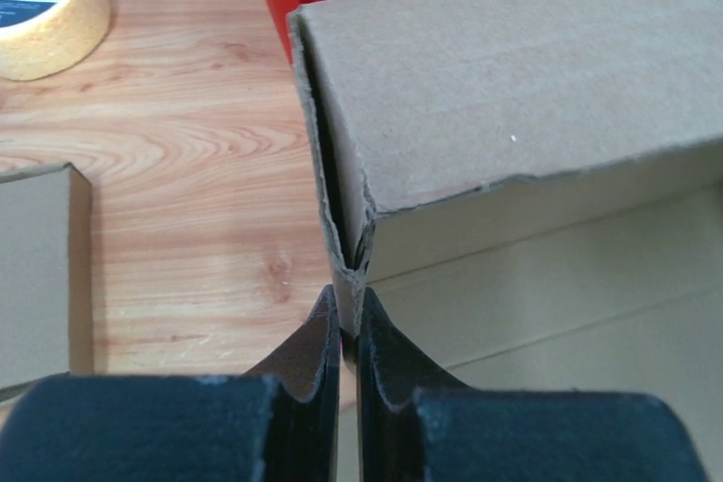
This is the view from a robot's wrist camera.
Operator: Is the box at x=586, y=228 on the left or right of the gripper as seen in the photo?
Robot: right
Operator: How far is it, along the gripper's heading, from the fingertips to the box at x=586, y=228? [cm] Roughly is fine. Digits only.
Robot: 9
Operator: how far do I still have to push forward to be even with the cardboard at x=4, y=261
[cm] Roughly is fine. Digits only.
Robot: 6
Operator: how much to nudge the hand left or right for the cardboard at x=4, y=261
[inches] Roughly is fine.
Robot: 8 left
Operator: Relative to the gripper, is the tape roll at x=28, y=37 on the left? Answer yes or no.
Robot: yes
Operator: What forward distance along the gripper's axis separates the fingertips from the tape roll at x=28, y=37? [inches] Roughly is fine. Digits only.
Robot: 8
